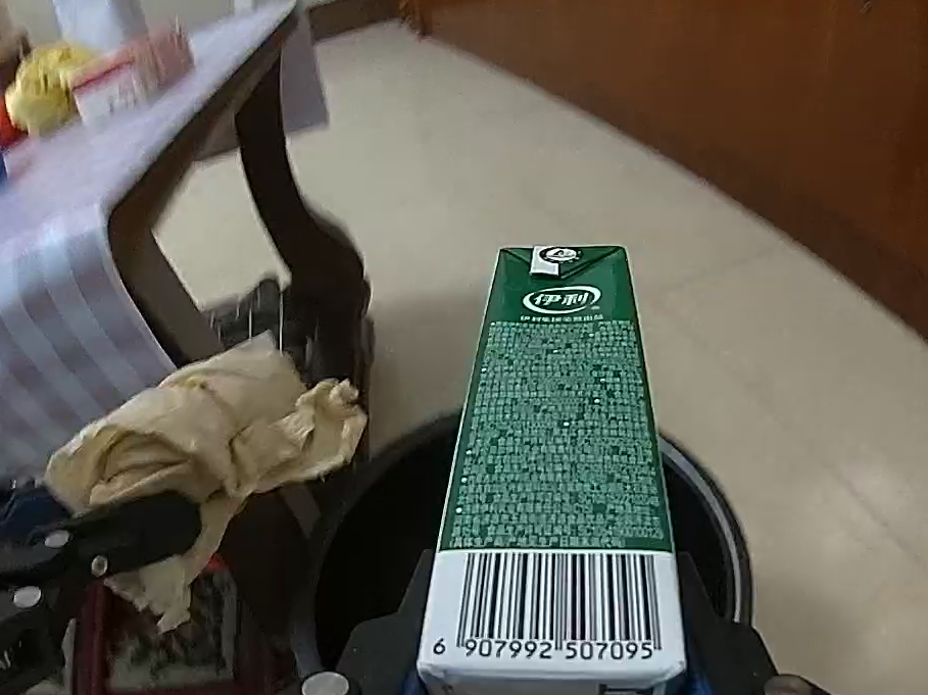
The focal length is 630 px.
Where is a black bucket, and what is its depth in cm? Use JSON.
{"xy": [378, 531], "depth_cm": 37.4}
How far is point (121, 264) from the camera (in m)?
0.185
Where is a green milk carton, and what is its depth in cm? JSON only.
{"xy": [553, 659], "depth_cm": 8.0}
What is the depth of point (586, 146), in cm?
119.3
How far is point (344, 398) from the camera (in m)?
0.211
